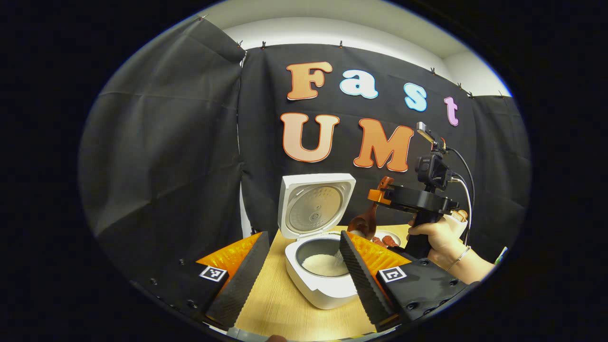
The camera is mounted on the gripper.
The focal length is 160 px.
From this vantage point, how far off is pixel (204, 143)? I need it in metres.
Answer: 0.593 m
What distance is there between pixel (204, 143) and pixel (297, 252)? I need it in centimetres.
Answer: 65.6 cm
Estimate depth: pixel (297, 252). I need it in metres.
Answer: 0.420 m
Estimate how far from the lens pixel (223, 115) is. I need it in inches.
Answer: 27.6 in
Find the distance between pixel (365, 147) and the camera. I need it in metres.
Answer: 0.805 m
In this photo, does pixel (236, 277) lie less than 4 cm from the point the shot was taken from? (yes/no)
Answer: No
